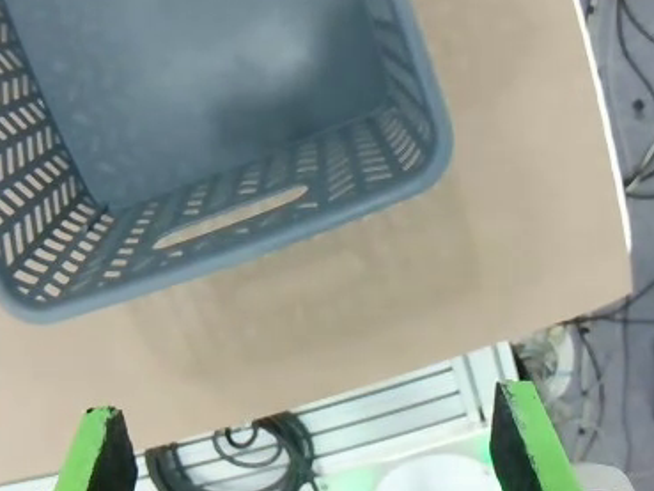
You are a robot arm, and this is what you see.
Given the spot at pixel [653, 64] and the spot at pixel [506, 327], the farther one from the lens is the spot at pixel [653, 64].
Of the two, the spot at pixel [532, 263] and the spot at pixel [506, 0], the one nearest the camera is the spot at pixel [506, 0].
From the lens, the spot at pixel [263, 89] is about 0.363 m away.
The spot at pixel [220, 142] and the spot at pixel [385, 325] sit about 0.161 m from each other.
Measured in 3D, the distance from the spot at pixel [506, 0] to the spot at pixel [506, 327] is 0.214 m.
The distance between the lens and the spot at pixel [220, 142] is 0.375 m.
